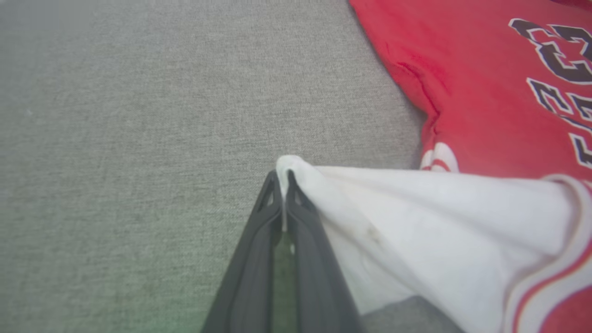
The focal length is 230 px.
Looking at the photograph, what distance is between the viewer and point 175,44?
6.27 inches

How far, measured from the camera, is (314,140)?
12.0cm

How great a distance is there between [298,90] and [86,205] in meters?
0.123

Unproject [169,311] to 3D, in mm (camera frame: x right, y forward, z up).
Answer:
(-49, 84, -59)

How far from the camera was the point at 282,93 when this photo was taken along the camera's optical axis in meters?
0.136

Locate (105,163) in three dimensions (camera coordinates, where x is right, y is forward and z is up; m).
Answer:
(-0.097, 0.111, -0.002)

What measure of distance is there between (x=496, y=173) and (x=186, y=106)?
0.172m

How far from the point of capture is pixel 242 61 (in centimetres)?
15.0

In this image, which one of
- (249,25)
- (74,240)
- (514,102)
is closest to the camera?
(74,240)

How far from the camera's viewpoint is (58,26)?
0.584 feet

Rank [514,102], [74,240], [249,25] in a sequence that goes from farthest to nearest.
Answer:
[249,25] > [514,102] > [74,240]

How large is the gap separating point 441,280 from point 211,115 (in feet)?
0.446

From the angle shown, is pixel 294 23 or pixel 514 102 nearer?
pixel 514 102

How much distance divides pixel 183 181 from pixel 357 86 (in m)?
0.113

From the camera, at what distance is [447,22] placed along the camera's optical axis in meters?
0.181

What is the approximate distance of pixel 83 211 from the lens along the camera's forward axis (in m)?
0.100

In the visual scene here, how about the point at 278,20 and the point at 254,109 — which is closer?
the point at 254,109

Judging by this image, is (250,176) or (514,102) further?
(514,102)

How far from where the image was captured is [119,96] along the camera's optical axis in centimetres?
13.3

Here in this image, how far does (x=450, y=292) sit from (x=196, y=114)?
0.488 feet

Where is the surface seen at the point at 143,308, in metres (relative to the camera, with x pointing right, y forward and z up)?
(-0.059, 0.084, -0.058)

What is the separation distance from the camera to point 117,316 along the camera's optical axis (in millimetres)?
83

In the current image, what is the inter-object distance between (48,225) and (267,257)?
109mm
